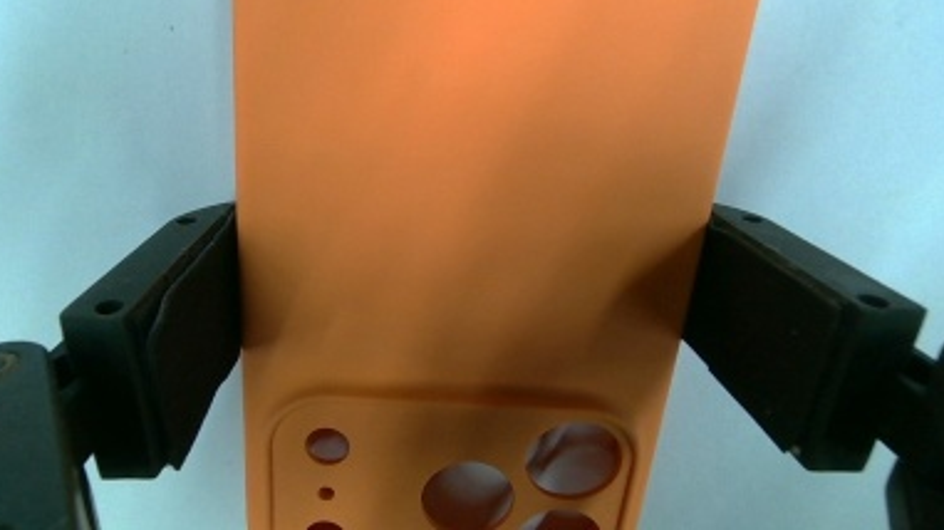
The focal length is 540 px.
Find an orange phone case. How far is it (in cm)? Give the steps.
Location: (489, 78)
Edges: (241, 232), (699, 232)
Span in pixels = 699 - 241 = 458 px
Physical span ≈ 6.9 cm
Depth = focal length · physical span / span in pixels = 540 · 6.9 / 458 = 8.1 cm
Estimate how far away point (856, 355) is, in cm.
6.2
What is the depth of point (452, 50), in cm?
7.3
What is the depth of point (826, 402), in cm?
6.5
